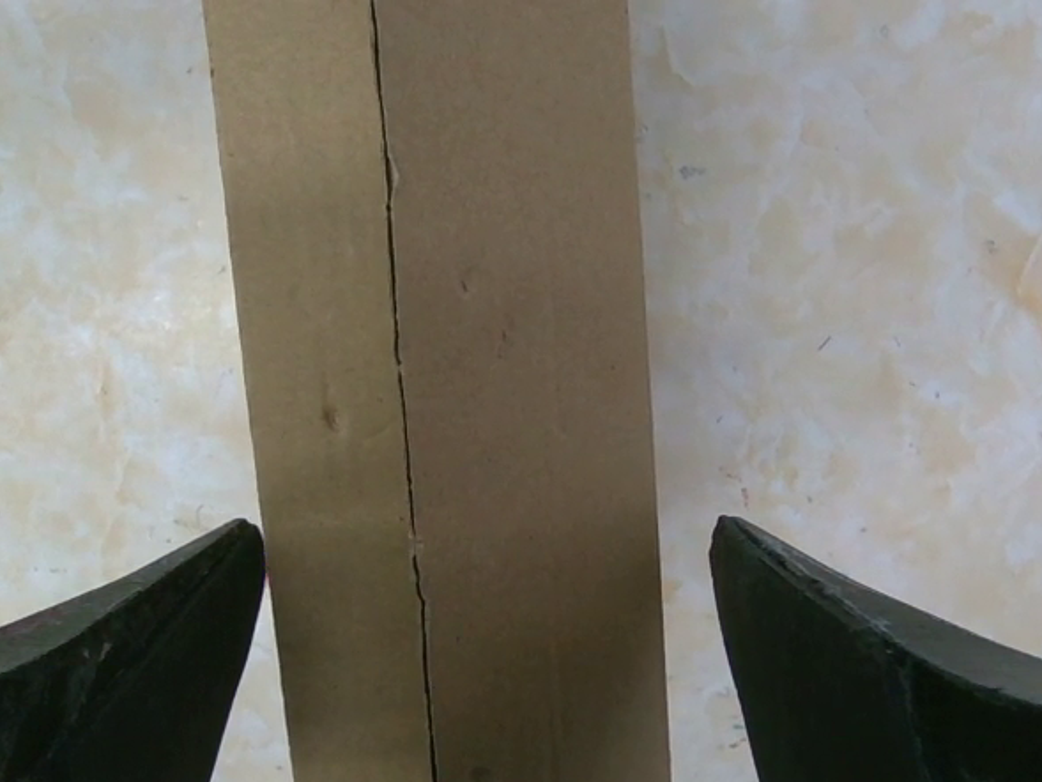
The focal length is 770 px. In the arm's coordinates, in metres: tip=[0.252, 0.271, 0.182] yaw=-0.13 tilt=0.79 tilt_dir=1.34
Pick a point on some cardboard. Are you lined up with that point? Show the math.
Cardboard: at (430, 124)
Spot straight below the gripper: (486, 535)
Gap right in the image ≈ -0.010 m
Gap up in the image ≈ 0.070 m
Image right, in the arm's axes = (cos(yaw), sin(yaw)) = (cos(-0.13), sin(-0.13)) = (0.992, -0.130)
Image up, in the arm's axes = (-sin(yaw), cos(yaw)) = (0.130, 0.992)
Move = gap right × image right + gap up × image up = -0.010 × (0.992, -0.130) + 0.070 × (0.130, 0.992) = (-0.001, 0.071) m
Goal = tip + move = (0.252, 0.271) + (-0.001, 0.071) = (0.251, 0.342) m
Length of the move = √((-0.001)² + 0.071²) = 0.071 m
Lined up (within 0.02 m)? 0.071 ≥ 0.02, so no
